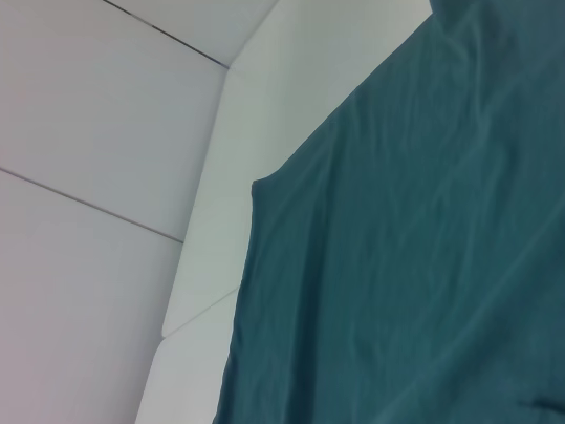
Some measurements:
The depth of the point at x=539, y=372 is 31.6 centimeters.
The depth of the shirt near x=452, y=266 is 41.7 centimeters.
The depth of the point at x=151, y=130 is 118.4 centimeters.
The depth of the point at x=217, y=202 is 102.8 centimeters.
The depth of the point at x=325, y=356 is 51.6 centimeters.
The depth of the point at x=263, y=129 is 94.8 centimeters.
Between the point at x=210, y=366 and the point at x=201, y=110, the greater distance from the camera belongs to the point at x=201, y=110.
